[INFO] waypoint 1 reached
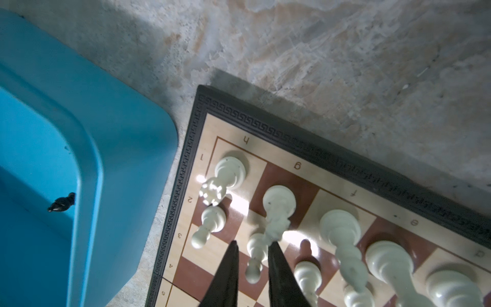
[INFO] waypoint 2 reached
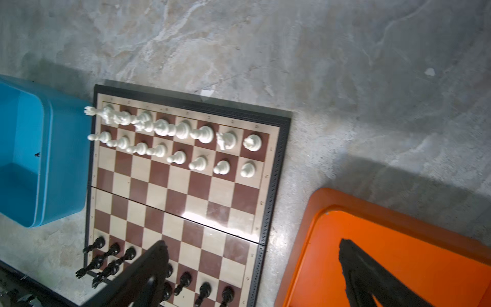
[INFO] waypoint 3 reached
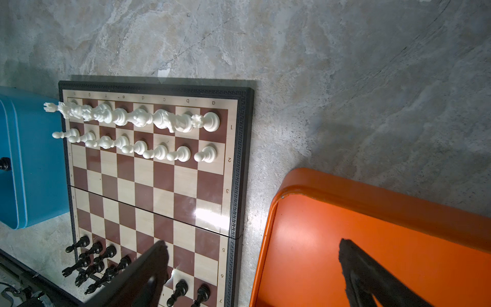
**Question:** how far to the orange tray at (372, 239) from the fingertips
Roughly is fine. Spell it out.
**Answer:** Twelve centimetres

